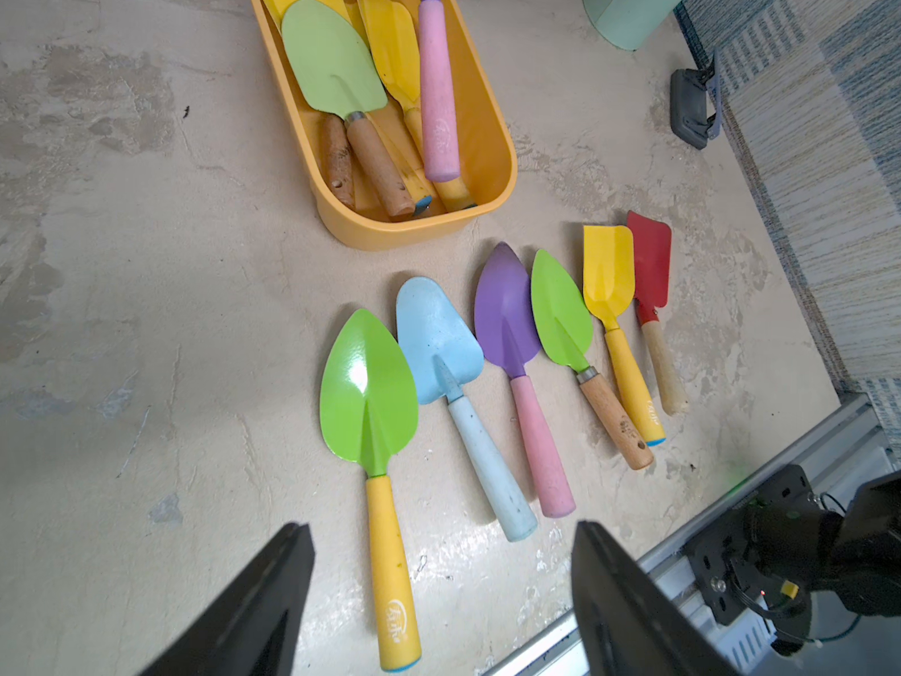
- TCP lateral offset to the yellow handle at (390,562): 3.4 centimeters left
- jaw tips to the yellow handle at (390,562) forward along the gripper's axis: 9.3 centimeters
